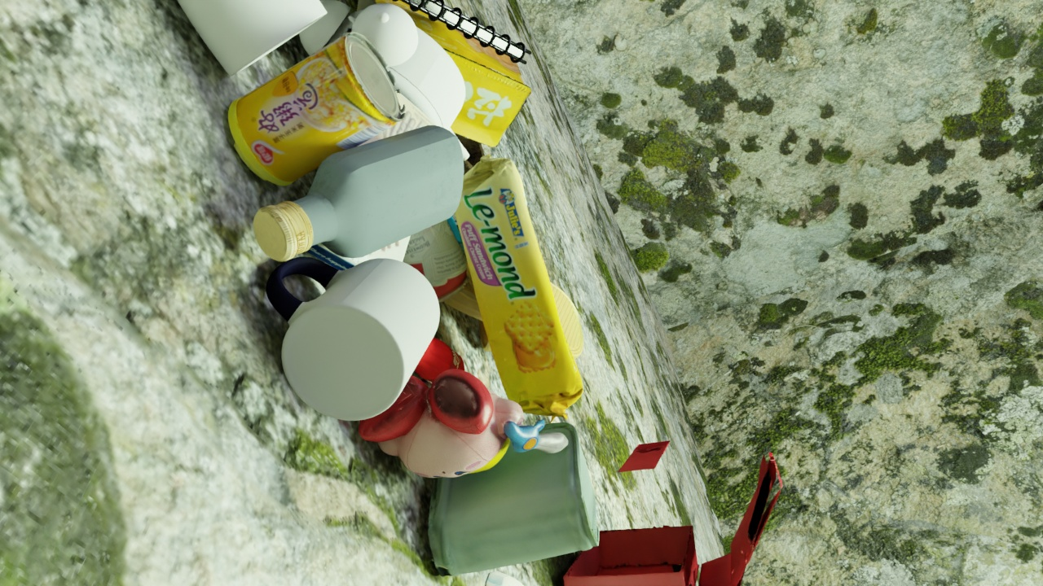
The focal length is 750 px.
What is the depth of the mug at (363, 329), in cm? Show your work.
Edge pixels: (269, 299), (438, 301)
True span ≈ 11.3 cm
Apparent span = sqrt((438 - 269)^2 + (301 - 299)^2) = 169 px
Depth = focal length * true span / apparent span = 750 * 11.3 / 169 = 50.1 cm
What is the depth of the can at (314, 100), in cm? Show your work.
Edge pixels: (240, 157), (387, 69)
True span ≈ 11.8 cm
Apparent span = sqrt((387 - 240)^2 + (157 - 69)^2) = 171 px
Depth = focal length * true span / apparent span = 750 * 11.8 / 171 = 51.8 cm
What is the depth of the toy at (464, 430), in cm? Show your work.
Edge pixels: (360, 423), (568, 443)
True span ≈ 15.6 cm
Apparent span = sqrt((568 - 360)^2 + (443 - 423)^2) = 209 px
Depth = focal length * true span / apparent span = 750 * 15.6 / 209 = 56.0 cm
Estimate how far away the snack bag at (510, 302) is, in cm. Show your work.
Edge pixels: (481, 158), (565, 417)
True span ≈ 25.0 cm
Apparent span = sqrt((565 - 481)^2 + (417 - 158)^2) = 272 px
Depth = focal length * true span / apparent span = 750 * 25.0 / 272 = 68.9 cm
